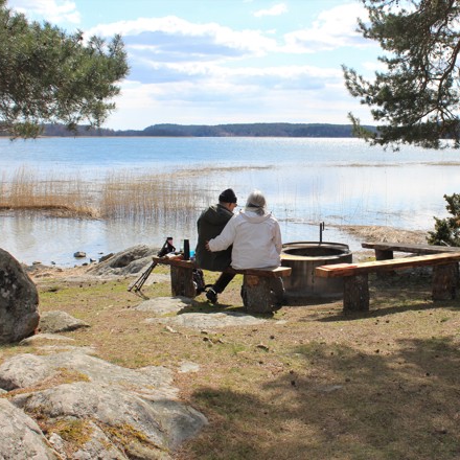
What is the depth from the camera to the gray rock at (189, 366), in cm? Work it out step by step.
Edge pixels: (177, 367), (200, 367)
Actual size across the view ≈ 20.1 cm
Size in pixels = 200 - 177 = 23 px
Focal length ≈ 640 px
Depth = focal length × actual size / size in pixels = 640 × 20.1 / 23 = 559.3 cm
